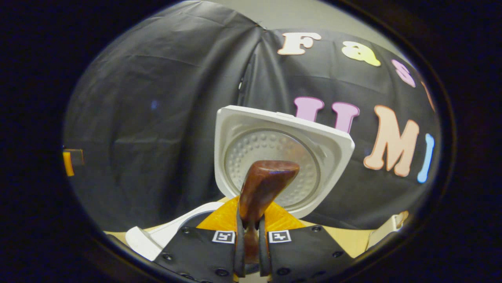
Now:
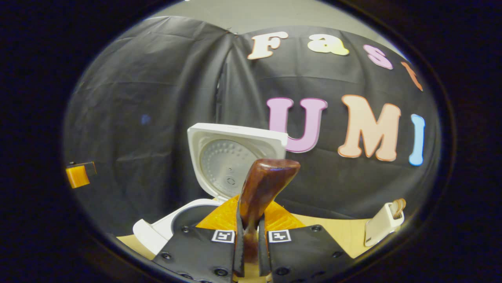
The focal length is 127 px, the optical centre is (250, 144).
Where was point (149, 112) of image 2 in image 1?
[164, 91]
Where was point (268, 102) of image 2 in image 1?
[296, 100]
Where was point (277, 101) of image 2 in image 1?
[306, 101]
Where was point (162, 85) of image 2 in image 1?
[183, 66]
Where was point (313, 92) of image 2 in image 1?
[346, 98]
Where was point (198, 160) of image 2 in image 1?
[223, 153]
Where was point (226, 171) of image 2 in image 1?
hidden
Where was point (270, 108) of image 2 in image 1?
[297, 107]
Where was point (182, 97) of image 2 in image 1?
[203, 81]
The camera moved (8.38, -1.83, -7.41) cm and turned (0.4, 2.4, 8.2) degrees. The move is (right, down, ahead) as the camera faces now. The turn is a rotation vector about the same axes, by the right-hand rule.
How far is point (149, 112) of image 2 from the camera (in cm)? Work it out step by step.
Match in image 1: (164, 91)
Lens distortion: too large to triangulate
Depth by eye ≈ 57.5 cm
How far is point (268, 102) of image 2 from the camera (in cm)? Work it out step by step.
Match in image 1: (296, 100)
Lens distortion: too large to triangulate
Depth by eye ≈ 67.0 cm
